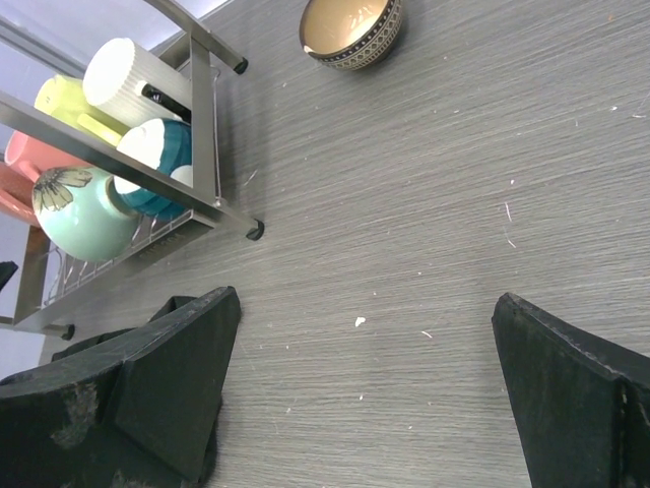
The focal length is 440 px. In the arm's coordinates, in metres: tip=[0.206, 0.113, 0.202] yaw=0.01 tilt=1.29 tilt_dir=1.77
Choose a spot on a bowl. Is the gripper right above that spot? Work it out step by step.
Bowl: pixel (349, 27)
Where the gripper would land: (518, 360)
Error right in the image ≈ -0.103 m
Error up in the image ≈ 0.304 m
Image right, in the arm's axes = (cos(yaw), sin(yaw)) = (cos(0.01), sin(0.01)) = (1.000, 0.010)
Image up, in the arm's axes = (-sin(yaw), cos(yaw)) = (-0.010, 1.000)
Move = error right * image right + error up * image up = -0.103 * (1.000, 0.010) + 0.304 * (-0.010, 1.000) = (-0.106, 0.303) m
Goal = tip + move = (0.206, 0.113) + (-0.106, 0.303) = (0.100, 0.416) m
Length of the move = sqrt((-0.106)^2 + 0.303^2) = 0.321 m
Lined up (within 0.02 m)? 0.321 >= 0.02, so no
